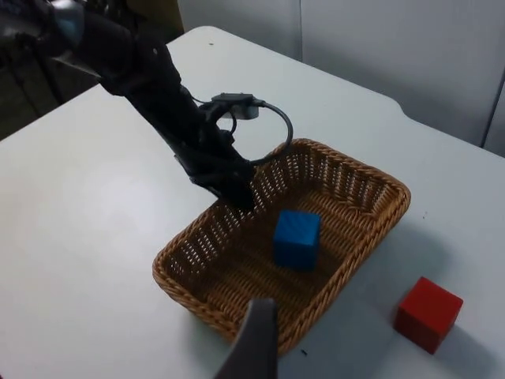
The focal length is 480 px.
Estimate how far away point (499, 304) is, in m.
0.554
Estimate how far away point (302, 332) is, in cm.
48.2
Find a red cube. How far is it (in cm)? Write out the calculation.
Pixel: (428, 313)
Endpoints: (409, 339), (443, 288)
Size in pixels = √((443 − 409)² + (339 − 288)²) = 61 px
Actual size ≈ 6.8 cm
Depth = focal length × actual size / size in pixels = 480 × 6.8 / 61 = 53.5 cm
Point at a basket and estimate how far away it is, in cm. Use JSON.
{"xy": [379, 207], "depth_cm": 63.0}
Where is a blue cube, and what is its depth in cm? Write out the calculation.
Pixel: (297, 239)
Endpoints: (292, 268), (300, 211)
Size in pixels = √((300 − 292)² + (268 − 211)²) = 58 px
Actual size ≈ 7.0 cm
Depth = focal length × actual size / size in pixels = 480 × 7.0 / 58 = 57.9 cm
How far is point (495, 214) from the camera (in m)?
0.641
